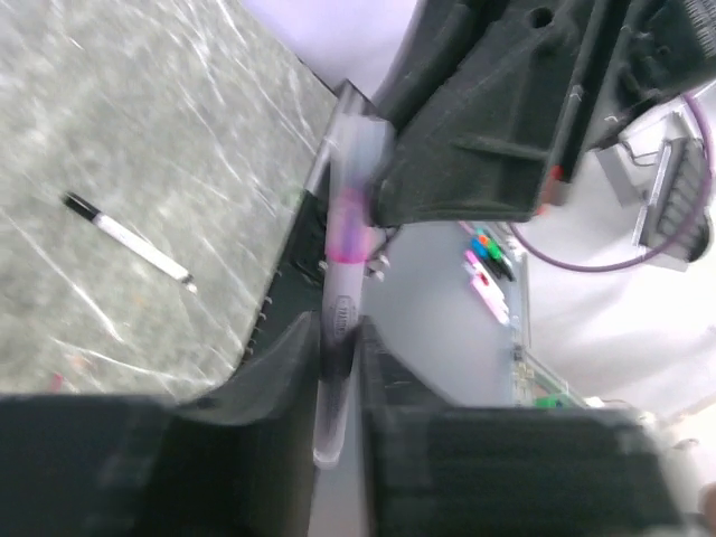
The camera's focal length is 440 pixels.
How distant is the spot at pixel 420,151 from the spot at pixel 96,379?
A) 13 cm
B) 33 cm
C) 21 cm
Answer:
B) 33 cm
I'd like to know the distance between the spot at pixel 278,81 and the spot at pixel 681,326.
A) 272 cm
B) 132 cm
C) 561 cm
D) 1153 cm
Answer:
B) 132 cm
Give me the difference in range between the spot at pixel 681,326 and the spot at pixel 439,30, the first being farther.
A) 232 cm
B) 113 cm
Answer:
B) 113 cm
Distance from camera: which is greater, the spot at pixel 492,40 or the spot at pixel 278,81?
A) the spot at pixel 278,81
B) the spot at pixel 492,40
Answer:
A) the spot at pixel 278,81
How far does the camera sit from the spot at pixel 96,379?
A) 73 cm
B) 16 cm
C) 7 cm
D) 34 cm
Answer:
D) 34 cm
